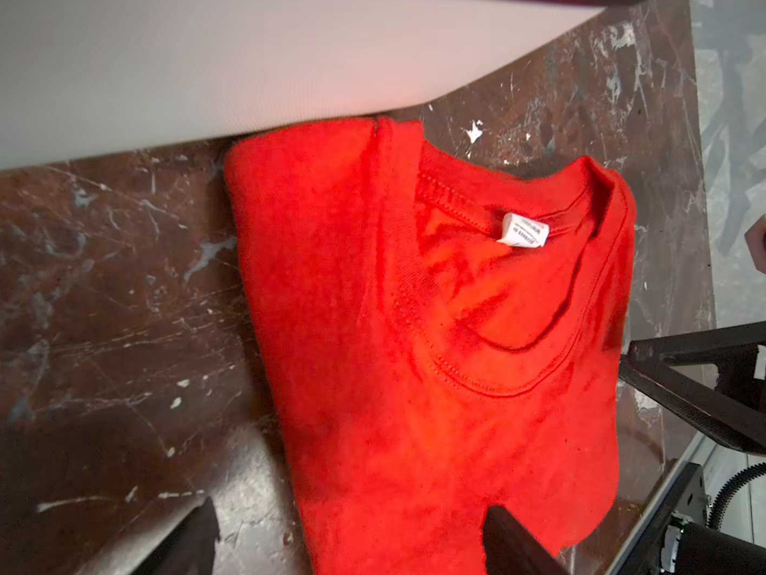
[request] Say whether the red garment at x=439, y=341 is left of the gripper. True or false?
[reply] False
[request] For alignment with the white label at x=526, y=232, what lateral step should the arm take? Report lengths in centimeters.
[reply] 8.9 cm right
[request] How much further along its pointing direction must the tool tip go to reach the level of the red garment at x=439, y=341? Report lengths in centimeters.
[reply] Approximately 7.0 cm
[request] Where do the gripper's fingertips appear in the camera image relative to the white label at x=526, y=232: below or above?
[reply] Below
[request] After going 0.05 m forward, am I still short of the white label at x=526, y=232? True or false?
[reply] True
